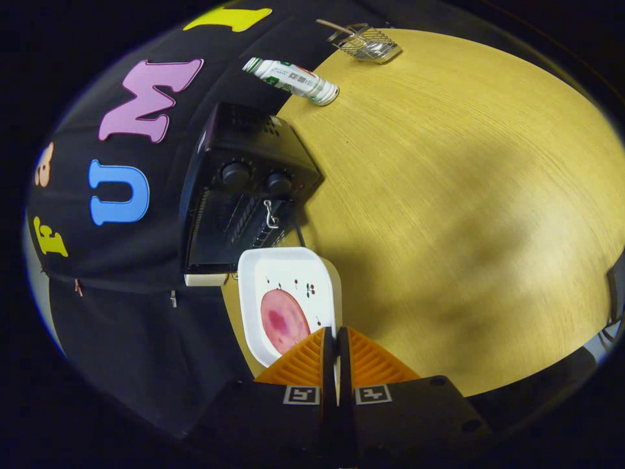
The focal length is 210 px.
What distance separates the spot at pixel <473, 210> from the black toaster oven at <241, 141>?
About 28.8 cm
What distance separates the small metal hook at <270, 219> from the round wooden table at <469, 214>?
About 27.5 cm
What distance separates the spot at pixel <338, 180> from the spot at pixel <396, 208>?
About 10.8 cm
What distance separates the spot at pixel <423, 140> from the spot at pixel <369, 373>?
About 26.0 cm
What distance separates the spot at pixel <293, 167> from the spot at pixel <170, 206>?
About 72.3 cm
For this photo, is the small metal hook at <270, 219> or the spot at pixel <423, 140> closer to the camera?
The spot at pixel <423, 140>
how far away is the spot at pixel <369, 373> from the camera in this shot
About 7.8 cm
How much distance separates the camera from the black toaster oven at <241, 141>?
About 24.7 cm
